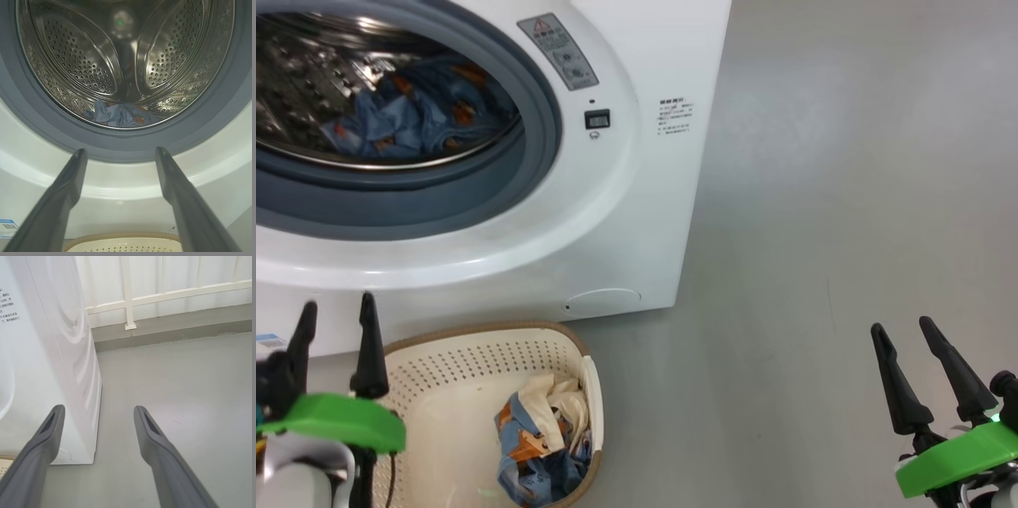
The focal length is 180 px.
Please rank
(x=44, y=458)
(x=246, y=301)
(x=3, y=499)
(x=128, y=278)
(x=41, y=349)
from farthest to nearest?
(x=246, y=301) → (x=128, y=278) → (x=41, y=349) → (x=44, y=458) → (x=3, y=499)

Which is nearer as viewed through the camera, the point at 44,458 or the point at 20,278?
the point at 44,458

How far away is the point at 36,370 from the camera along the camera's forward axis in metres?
0.287

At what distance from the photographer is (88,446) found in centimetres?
46.5

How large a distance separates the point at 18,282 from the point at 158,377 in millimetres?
693

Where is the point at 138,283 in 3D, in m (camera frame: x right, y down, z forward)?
(0.071, -0.559, 1.009)

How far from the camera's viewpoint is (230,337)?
40.01 inches

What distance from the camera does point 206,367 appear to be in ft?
2.760

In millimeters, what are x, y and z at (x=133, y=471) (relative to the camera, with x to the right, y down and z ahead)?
(20, 251, 501)

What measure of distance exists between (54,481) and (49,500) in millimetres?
51

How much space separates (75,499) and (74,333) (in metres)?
0.436

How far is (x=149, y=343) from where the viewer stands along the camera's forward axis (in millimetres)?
1068

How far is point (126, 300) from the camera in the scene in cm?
101.2

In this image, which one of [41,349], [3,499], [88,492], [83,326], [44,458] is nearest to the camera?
[3,499]

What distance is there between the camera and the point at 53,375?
0.297 meters

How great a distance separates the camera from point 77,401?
0.407 metres

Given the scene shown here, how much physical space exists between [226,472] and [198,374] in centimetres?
41.8

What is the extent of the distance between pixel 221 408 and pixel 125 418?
1.074ft

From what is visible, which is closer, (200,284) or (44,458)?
(44,458)

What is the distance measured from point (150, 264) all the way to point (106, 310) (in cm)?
33.2

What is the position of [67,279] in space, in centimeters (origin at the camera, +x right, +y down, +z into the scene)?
(-13.2, -23.5, 37.9)

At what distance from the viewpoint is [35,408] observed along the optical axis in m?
0.345

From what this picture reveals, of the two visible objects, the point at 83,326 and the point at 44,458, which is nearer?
the point at 44,458
